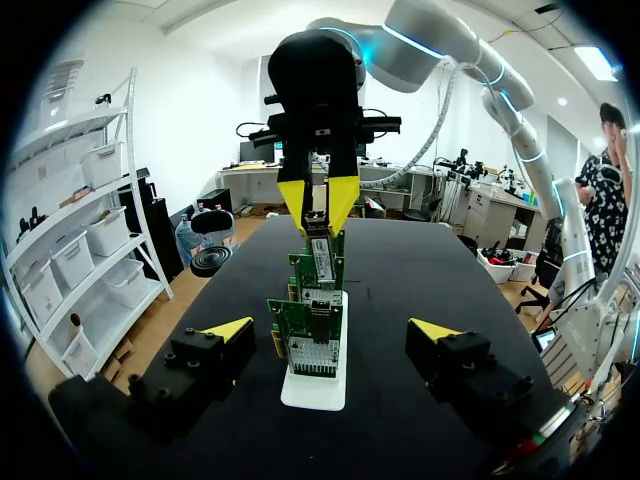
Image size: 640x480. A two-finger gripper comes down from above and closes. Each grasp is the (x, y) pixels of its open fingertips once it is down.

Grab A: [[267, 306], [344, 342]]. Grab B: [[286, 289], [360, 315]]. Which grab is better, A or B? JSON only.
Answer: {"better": "A", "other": "misses"}

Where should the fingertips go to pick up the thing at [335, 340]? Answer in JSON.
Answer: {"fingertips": [[262, 311], [355, 333]]}

